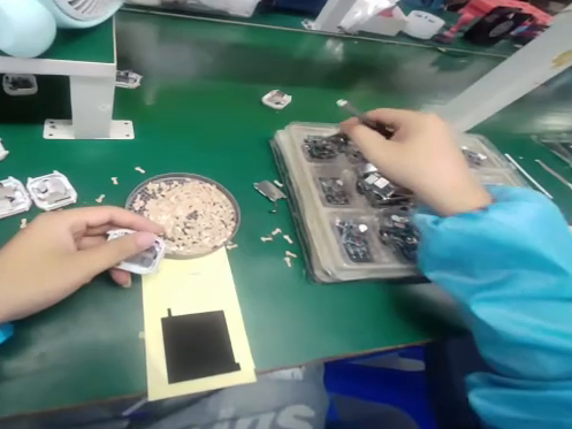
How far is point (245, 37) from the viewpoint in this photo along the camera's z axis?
0.712 meters

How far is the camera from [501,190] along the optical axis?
0.346m

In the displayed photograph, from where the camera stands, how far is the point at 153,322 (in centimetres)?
31.4

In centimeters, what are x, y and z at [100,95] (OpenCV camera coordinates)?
(-17.6, -14.8, 29.6)

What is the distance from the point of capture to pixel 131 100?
2.556ft

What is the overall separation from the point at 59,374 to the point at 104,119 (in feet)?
0.939

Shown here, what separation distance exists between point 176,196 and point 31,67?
210mm

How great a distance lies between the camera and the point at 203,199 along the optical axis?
381 millimetres

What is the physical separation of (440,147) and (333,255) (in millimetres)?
156

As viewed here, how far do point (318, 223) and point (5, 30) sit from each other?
0.338 m

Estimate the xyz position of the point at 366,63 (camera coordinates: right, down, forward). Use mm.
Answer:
(234, -560, 979)

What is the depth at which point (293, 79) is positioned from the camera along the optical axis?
96.0cm

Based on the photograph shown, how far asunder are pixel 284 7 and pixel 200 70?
0.866ft

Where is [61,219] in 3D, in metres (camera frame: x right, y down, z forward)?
(-0.158, 0.008, 0.238)

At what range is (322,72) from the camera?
3.103ft

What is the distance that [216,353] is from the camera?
0.323 meters

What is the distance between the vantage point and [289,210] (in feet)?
1.397

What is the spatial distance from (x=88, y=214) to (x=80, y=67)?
16.8 centimetres
